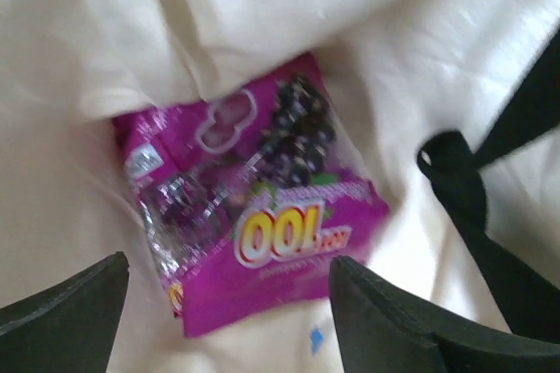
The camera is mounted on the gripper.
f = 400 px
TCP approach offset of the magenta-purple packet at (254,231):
5 centimetres
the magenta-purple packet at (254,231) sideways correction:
right 1 centimetre
